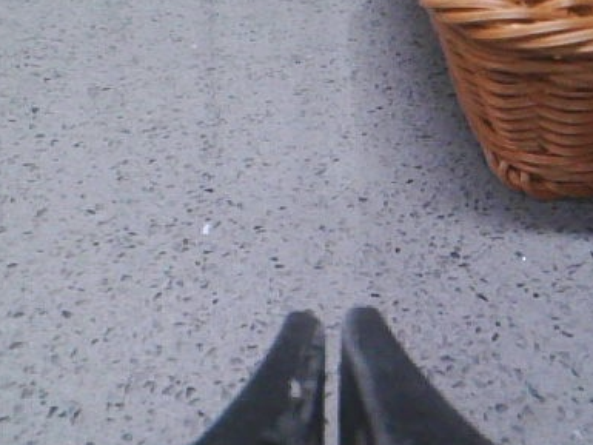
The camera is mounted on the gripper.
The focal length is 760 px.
Prompt: Depth reading at pixel <281, 381> in millimetres?
Response: 89 mm

Prompt: how far pixel <489, 68> from pixel <550, 217>
Measure in millimetres.
Response: 53 mm

Prompt: Say which is more distant from the camera: pixel <333, 279> or pixel <462, 381>.
Response: Pixel <333, 279>

Prompt: Please report the distance between the lens and pixel <542, 242>. Measure in millimetres.
Response: 208 mm

